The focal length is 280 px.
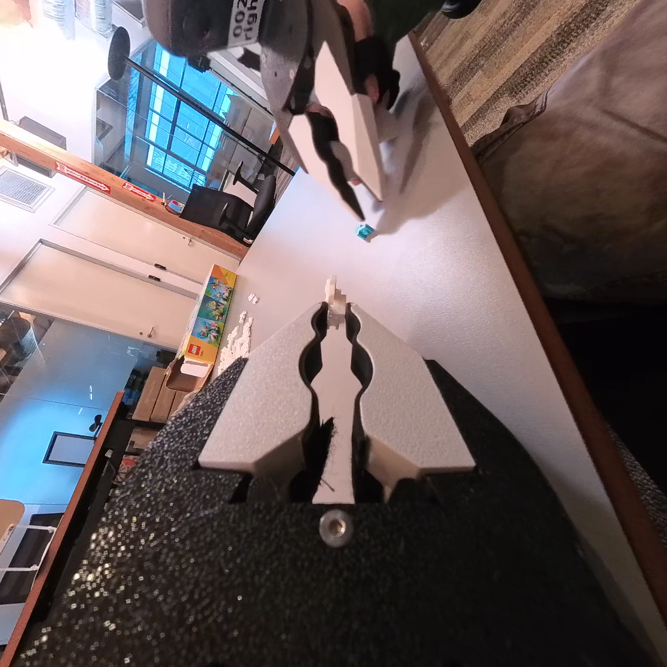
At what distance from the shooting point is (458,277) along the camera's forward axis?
5.50 inches

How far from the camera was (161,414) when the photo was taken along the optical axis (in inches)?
139.55

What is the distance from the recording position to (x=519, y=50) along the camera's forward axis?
3.687 ft

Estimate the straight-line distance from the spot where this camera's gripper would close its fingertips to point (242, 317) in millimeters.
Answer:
370

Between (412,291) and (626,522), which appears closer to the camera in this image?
(626,522)

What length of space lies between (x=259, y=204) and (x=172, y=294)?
8.663ft

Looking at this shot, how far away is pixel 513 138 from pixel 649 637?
0.286 m

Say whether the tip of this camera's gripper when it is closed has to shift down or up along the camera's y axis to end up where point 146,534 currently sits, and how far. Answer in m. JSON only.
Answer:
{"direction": "down", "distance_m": 0.052}

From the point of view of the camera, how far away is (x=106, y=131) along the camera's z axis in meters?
4.302

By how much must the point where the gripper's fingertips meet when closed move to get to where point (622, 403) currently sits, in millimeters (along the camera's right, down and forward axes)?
(247, 75, 87)

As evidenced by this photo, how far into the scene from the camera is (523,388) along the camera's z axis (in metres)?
0.100

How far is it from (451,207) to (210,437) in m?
0.164

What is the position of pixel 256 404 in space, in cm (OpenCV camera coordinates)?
(-2.1, 2.0, 7.8)

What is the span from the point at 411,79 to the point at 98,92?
5783 millimetres

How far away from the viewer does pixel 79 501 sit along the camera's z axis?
1270 mm

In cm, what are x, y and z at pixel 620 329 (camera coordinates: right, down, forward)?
(24.4, -0.4, 23.7)

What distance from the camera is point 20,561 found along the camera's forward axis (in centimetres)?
160.4

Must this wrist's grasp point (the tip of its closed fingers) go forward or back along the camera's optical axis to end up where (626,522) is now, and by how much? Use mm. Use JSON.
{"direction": "back", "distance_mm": 80}

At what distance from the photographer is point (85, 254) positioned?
12.193ft

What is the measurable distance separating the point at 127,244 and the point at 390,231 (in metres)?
5.226

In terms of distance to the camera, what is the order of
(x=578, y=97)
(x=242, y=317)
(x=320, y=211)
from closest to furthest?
(x=578, y=97), (x=320, y=211), (x=242, y=317)

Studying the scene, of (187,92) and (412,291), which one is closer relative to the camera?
(412,291)

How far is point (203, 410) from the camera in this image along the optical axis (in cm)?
7.6

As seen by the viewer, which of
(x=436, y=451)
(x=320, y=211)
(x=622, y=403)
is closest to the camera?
(x=436, y=451)

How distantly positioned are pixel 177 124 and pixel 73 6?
176.7cm

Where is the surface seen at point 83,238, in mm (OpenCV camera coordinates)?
(-3397, -1293, 3808)

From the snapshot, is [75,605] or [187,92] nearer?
[75,605]
